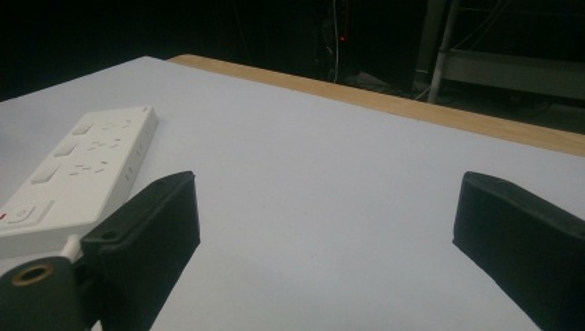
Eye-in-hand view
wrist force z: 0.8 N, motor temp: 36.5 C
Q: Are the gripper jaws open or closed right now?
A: Open, with nothing between them
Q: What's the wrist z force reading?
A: 0.8 N
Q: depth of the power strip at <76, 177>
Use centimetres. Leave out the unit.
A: 28.0
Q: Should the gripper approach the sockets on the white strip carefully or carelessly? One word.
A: Carefully
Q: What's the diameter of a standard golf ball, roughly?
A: About 43 mm
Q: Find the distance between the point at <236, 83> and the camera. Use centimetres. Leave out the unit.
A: 52.1
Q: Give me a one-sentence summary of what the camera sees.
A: Two dark gripper jaws reach over a white-covered table with a white power strip on the left and a dark, cluttered background behind.
